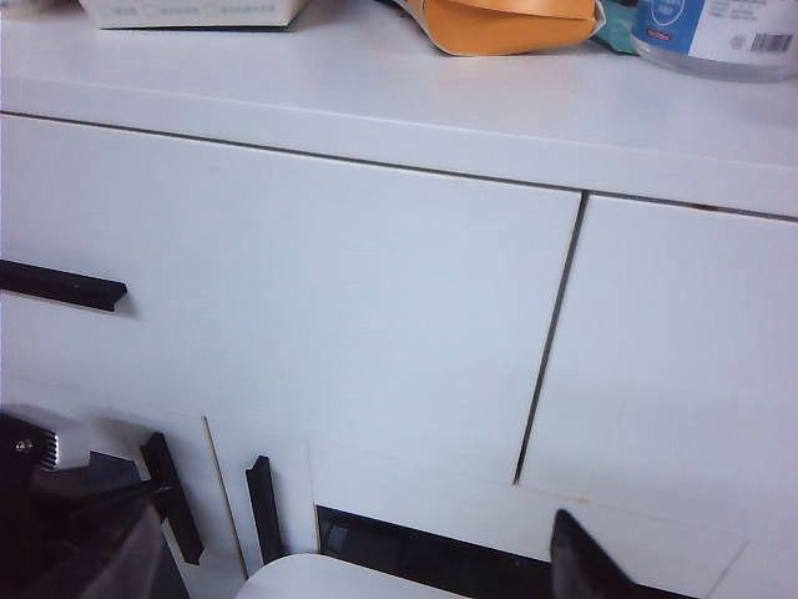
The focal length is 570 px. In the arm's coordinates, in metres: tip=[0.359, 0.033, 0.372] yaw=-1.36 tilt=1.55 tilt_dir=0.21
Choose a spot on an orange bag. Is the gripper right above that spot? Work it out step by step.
Orange bag: pixel (511, 23)
Going straight down, the gripper lands at: (353, 518)
Gap right in the image: about 0.054 m
Gap up in the image: about 0.246 m
Image right, in the arm's axes = (cos(yaw), sin(yaw)) = (cos(-1.36), sin(-1.36)) = (0.209, -0.978)
Image up, in the arm's axes = (-sin(yaw), cos(yaw)) = (0.978, 0.209)
Move = gap right * image right + gap up * image up = 0.054 * (0.209, -0.978) + 0.246 * (0.978, 0.209) = (0.252, -0.001) m
Target = tip + move = (0.359, 0.033) + (0.252, -0.001) = (0.611, 0.032) m
Length of the move = sqrt(0.252^2 + (-0.001)^2) = 0.252 m
Lined up (within 0.02 m)? 0.252 >= 0.02, so no
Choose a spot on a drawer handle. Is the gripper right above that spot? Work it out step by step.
Drawer handle: pixel (62, 285)
Going straight down, the gripper lands at: (353, 518)
Gap right in the image: about -0.177 m
Gap up in the image: about 0.192 m
Image right, in the arm's axes = (cos(yaw), sin(yaw)) = (cos(-1.36), sin(-1.36)) = (0.209, -0.978)
Image up, in the arm's axes = (-sin(yaw), cos(yaw)) = (0.978, 0.209)
Move = gap right * image right + gap up * image up = -0.177 * (0.209, -0.978) + 0.192 * (0.978, 0.209) = (0.151, 0.213) m
Target = tip + move = (0.359, 0.033) + (0.151, 0.213) = (0.510, 0.246) m
Length of the move = sqrt(0.151^2 + 0.213^2) = 0.261 m
Lined up (within 0.02 m)? 0.261 >= 0.02, so no
